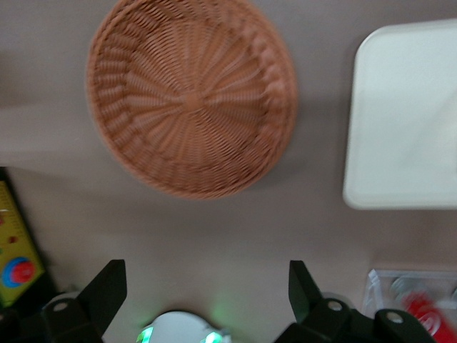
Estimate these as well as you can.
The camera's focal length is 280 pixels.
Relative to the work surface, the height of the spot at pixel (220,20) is 21 mm.
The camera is 425 mm above the work surface.
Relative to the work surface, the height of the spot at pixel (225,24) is 19 mm.
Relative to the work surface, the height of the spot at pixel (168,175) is 35 mm.
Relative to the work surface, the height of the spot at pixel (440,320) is 98 mm.
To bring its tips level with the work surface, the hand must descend 303 mm.
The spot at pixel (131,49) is 19 mm above the work surface.
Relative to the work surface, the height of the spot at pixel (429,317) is 90 mm.
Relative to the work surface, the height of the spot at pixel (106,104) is 42 mm.
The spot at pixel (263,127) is 22 mm above the work surface.
